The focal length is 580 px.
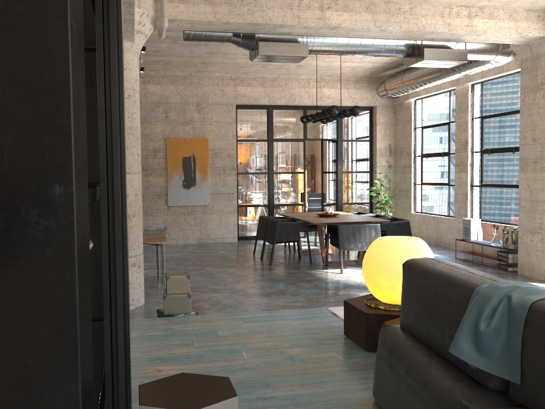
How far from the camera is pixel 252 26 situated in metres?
7.05

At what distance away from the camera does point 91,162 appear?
2.13 meters

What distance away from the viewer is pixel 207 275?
8.78 m

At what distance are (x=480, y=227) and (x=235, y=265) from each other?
4184 millimetres

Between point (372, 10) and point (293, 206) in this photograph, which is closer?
point (372, 10)

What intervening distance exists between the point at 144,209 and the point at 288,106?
407 centimetres

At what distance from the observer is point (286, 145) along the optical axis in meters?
13.6

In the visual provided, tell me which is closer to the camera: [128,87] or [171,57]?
[128,87]

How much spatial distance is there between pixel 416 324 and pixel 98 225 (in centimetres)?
133

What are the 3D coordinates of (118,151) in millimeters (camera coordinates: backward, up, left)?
(-1181, 109, 316)

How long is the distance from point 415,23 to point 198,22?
2.74 m

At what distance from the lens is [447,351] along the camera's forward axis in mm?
2127

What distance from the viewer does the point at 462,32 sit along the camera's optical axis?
7556 millimetres

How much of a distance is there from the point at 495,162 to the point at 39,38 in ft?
35.2

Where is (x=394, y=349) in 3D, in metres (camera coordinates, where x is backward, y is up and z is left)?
(-2.45, -0.61, -0.51)

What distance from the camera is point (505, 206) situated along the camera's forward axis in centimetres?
996

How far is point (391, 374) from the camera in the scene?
2462 mm

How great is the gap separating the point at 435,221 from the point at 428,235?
1.46 feet

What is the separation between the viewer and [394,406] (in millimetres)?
2407

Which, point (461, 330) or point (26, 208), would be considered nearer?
point (26, 208)

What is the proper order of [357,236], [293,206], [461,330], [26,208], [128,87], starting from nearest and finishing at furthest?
1. [26,208]
2. [461,330]
3. [128,87]
4. [357,236]
5. [293,206]

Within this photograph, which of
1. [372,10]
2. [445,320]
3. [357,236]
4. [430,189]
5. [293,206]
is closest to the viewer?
[445,320]

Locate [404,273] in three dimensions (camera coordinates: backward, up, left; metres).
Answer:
(-2.59, -0.31, -0.59)
